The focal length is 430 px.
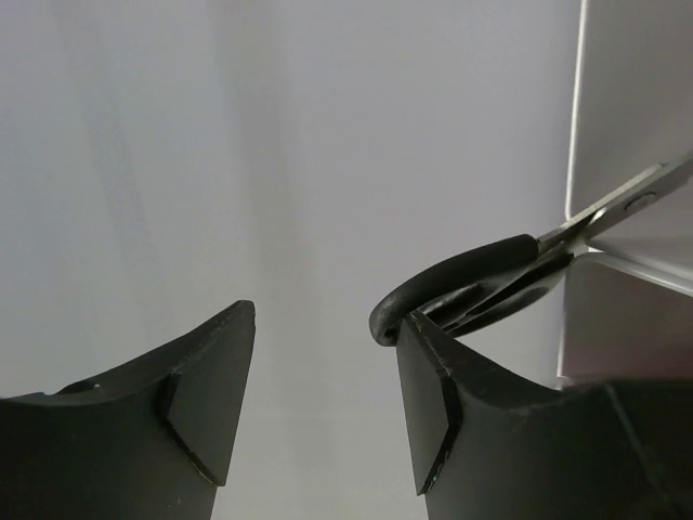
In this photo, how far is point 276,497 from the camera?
2.160 ft

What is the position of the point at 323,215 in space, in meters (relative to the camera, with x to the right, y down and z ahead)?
(-0.018, -0.057, 0.495)

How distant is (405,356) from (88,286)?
560 millimetres

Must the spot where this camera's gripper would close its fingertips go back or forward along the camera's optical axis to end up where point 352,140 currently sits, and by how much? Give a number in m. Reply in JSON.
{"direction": "forward", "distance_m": 0.313}

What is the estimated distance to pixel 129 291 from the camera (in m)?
0.557

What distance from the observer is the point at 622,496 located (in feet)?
0.116

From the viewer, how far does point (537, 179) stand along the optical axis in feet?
1.492

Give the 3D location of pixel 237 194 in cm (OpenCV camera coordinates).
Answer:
(-11.8, -8.1, 49.7)

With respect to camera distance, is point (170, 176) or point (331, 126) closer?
point (331, 126)

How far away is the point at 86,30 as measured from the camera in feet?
1.491

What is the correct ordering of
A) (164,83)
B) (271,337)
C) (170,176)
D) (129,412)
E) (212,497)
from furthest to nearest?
1. (271,337)
2. (170,176)
3. (164,83)
4. (212,497)
5. (129,412)

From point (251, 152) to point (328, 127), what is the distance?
0.092m

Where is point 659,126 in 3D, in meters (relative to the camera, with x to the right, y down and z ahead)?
(0.229, -0.098, 0.299)

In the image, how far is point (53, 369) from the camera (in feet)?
2.016

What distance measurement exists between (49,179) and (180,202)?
0.549ft

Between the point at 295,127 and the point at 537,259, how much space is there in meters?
0.386

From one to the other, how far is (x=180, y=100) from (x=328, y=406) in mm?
429

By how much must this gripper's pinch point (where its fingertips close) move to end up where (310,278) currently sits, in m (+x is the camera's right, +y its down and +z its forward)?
(-0.029, 0.001, 0.374)

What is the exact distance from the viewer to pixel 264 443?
62.3 centimetres

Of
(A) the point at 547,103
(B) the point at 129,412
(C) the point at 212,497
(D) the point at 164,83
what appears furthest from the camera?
(D) the point at 164,83

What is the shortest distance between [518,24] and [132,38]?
1.305ft

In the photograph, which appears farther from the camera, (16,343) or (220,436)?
(16,343)

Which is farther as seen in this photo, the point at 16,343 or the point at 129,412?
the point at 16,343

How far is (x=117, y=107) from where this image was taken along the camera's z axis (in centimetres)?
47.8

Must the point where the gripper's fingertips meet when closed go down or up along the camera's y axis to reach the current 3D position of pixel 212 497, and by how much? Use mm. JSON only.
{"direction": "down", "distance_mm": 41}

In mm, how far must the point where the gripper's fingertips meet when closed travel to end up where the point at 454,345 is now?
58

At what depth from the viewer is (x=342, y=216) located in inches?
19.40
